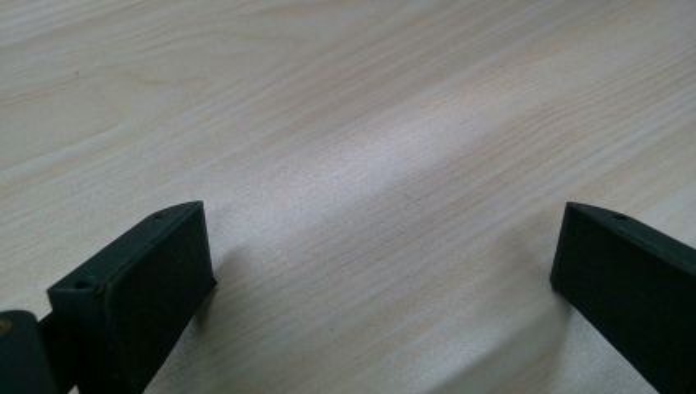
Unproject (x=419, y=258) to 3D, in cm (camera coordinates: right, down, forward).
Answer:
(2.0, 1.7, 10.1)

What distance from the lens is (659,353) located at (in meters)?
0.06

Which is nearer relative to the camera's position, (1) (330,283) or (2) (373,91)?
(1) (330,283)

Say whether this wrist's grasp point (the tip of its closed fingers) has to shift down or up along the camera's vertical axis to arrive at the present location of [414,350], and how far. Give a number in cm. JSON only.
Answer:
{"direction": "down", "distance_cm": 3.2}

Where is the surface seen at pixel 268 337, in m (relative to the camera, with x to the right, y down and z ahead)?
(-0.021, 0.036, 0.092)

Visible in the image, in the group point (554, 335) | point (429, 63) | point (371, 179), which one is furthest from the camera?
point (429, 63)

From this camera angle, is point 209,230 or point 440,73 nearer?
point 209,230

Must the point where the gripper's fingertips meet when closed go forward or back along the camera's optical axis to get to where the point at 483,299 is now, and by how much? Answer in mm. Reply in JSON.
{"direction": "back", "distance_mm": 18}

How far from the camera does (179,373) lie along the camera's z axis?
0.09 meters

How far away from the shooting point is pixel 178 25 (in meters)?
0.14

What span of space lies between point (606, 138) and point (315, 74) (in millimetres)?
102

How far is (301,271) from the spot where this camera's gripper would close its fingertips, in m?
0.03

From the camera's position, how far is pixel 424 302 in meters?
0.10

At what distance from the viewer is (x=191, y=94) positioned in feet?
0.42

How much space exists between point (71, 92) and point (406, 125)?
0.12 metres

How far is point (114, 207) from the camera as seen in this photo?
10.8cm

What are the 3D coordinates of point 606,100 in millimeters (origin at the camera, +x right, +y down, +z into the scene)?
(91, -34, 125)

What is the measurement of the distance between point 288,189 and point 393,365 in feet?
0.19

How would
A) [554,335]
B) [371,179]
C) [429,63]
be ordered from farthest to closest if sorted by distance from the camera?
1. [429,63]
2. [371,179]
3. [554,335]

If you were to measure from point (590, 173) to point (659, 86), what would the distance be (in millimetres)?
50

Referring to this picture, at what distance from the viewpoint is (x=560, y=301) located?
0.313 feet

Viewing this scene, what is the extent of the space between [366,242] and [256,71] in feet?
0.25

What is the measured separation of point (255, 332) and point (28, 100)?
11.8 centimetres

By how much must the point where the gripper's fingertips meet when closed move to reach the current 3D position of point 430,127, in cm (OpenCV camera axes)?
(1.8, -3.1, 0.7)

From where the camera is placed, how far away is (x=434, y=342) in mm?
91

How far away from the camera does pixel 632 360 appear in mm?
68

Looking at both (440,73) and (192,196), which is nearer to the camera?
(192,196)
